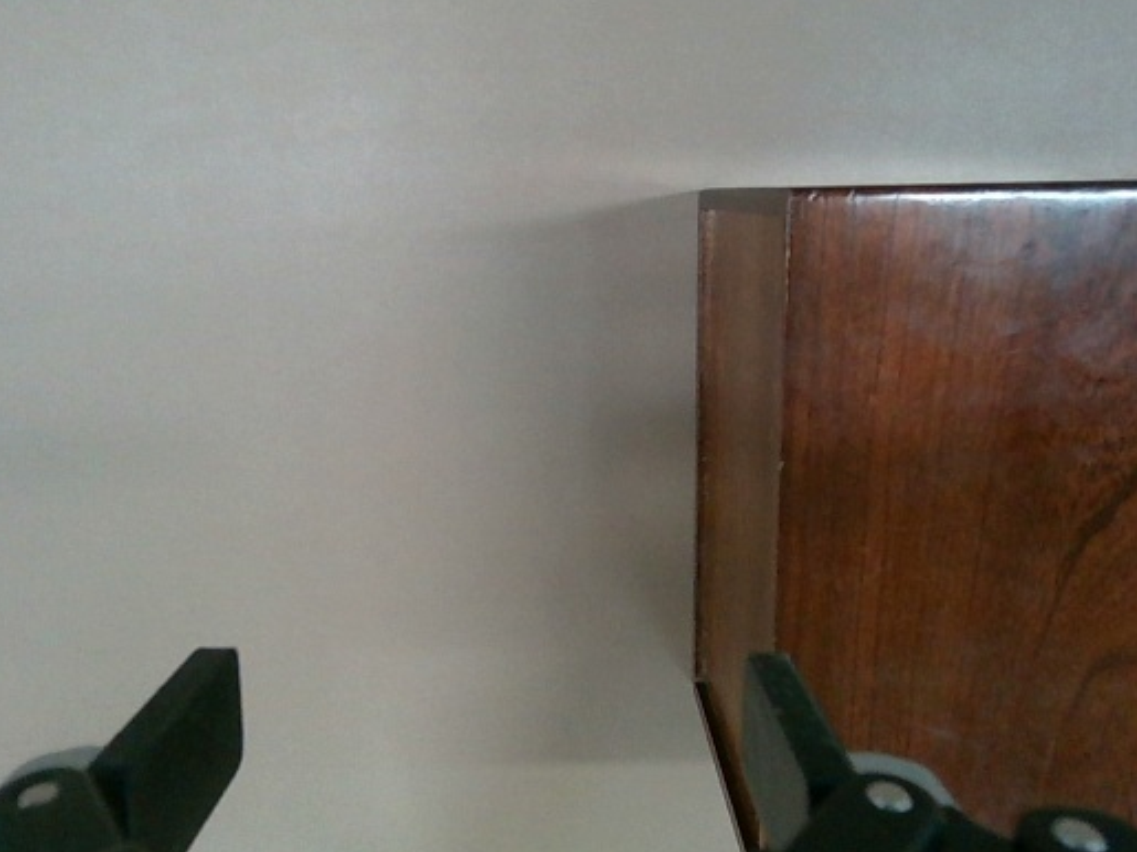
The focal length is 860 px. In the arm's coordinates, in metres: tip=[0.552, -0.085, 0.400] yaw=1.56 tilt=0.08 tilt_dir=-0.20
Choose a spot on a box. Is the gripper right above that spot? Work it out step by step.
Box: pixel (1001, 497)
Where the gripper would land: (539, 364)
Error right in the picture ≈ 0.199 m
Error up in the picture ≈ -0.028 m
Picture right, in the arm's axes = (cos(yaw), sin(yaw)) = (cos(1.56), sin(1.56)) = (0.011, 1.000)
Picture up, in the arm's axes = (-sin(yaw), cos(yaw)) = (-1.000, 0.011)
Move = error right * picture right + error up * picture up = 0.199 * (0.011, 1.000) + (-0.028) * (-1.000, 0.011) = (0.030, 0.199) m
Target = tip + move = (0.552, -0.085) + (0.030, 0.199) = (0.582, 0.114) m
Length of the move = sqrt(0.030^2 + 0.199^2) = 0.201 m
Lined up (within 0.02 m)? 0.201 >= 0.02, so no
